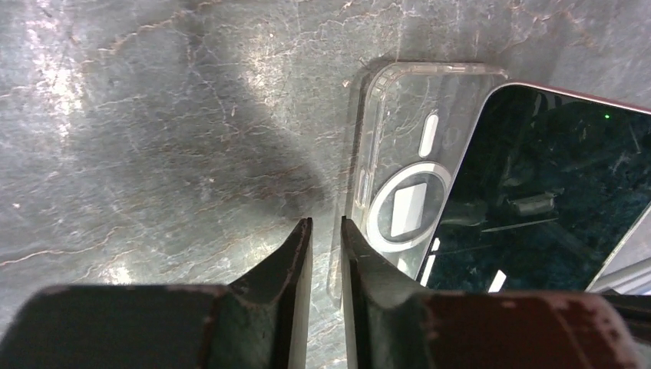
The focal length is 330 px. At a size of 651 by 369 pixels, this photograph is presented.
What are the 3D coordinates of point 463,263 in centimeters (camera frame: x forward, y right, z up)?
(17.7, 7.1, -4.2)

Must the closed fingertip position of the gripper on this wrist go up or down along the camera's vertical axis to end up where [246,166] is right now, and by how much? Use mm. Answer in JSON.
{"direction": "up", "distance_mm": 26}

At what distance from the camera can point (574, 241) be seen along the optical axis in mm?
143

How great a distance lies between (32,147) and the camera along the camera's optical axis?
9.7cm

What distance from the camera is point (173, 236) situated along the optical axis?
131mm

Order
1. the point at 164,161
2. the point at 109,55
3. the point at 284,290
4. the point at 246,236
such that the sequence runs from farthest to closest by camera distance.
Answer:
the point at 246,236 > the point at 164,161 > the point at 109,55 > the point at 284,290

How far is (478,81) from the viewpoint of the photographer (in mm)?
159

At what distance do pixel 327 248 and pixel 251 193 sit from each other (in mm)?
55

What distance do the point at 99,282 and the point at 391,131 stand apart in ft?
0.441

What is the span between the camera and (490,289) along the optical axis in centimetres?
17.1

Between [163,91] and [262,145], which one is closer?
[163,91]

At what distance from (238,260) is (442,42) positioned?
0.428 ft

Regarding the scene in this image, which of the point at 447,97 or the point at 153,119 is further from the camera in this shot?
the point at 447,97

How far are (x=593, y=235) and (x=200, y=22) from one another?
0.171m

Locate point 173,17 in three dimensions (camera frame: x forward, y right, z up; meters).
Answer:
(0.096, -0.046, 0.049)

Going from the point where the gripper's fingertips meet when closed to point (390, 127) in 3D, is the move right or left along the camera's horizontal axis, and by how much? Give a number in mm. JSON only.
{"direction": "right", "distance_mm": 29}

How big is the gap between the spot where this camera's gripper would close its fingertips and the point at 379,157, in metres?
0.040

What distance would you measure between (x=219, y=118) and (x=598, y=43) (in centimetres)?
20.6

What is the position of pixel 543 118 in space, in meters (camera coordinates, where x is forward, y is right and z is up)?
(0.134, 0.087, 0.027)

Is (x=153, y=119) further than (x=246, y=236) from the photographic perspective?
No

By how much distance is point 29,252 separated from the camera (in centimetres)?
11.1

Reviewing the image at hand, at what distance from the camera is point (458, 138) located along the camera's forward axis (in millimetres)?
172

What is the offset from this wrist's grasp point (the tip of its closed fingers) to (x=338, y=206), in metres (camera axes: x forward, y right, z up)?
(0.010, 0.005, 0.009)

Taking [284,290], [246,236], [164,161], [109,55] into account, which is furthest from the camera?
[246,236]

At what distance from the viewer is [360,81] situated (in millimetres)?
132

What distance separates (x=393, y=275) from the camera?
86mm

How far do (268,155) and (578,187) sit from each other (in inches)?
5.01
